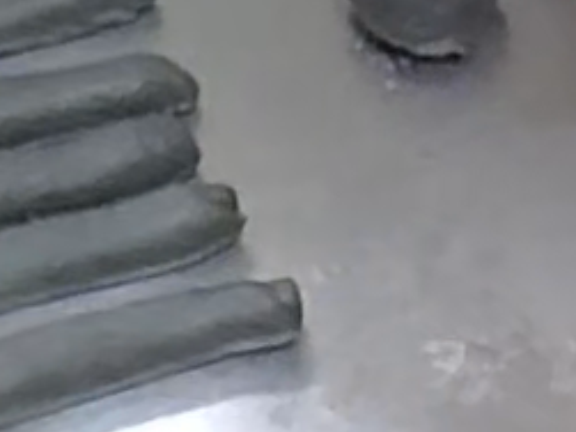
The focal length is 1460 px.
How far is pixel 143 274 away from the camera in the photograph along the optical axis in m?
0.529

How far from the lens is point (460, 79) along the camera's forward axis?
1.980 ft

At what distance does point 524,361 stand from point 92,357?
152 millimetres

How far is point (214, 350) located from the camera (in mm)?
517

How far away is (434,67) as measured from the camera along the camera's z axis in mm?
603

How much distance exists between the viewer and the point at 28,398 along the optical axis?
503 millimetres

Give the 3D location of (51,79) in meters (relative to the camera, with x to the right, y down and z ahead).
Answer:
(-0.092, -0.053, 0.570)

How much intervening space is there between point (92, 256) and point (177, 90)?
0.085 metres

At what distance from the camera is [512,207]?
0.568 m

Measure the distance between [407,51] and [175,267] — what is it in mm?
138

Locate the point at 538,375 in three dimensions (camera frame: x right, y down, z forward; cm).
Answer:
(8.8, 5.6, 51.2)

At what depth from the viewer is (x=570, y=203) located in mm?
566

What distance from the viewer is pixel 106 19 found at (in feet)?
2.035

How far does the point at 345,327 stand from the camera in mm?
529

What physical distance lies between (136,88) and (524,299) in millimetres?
168

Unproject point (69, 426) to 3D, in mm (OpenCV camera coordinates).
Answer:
(-76, 73, 506)
